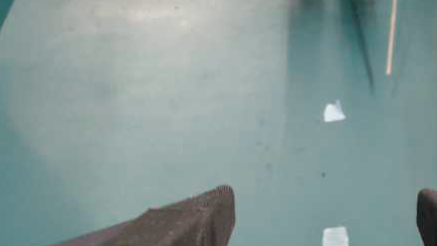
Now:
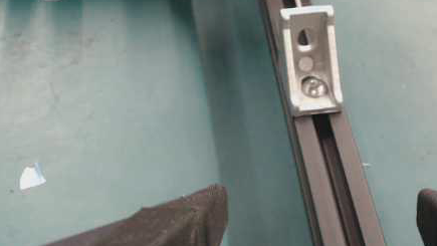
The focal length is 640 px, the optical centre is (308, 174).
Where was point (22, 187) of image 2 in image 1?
[326, 121]
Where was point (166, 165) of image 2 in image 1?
out of view
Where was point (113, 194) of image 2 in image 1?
[400, 136]
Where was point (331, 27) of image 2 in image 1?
out of view
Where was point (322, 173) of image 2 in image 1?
out of view
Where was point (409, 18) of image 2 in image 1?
out of view
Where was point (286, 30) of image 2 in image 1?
out of view
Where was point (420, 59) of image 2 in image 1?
out of view
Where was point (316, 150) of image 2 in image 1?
out of view
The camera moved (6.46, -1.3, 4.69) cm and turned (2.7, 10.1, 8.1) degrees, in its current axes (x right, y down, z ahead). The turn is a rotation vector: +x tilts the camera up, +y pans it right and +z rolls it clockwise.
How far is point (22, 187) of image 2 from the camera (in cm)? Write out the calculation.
Match in image 1: (326, 121)
Lens distortion: small
Corrected for the turn = (326, 121) rotated by (-2.7, -10.1, -8.1) degrees = (207, 157)
Shift in x = 207 - 22 = 185 px
Pixels from centre = 207 - 308 = -101 px
Depth = (focal length × move right - pixels from centre × move ahead) / shift = (640 × 6.46 - (-101) × 4.69) / 185 = (4134.4 - (-473.69)) / 185 = 4608.09 / 185 = 24.9 cm
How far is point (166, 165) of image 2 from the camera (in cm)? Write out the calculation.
Match in image 1: out of view, so can't triangulate
Depth ≈ 25.8 cm
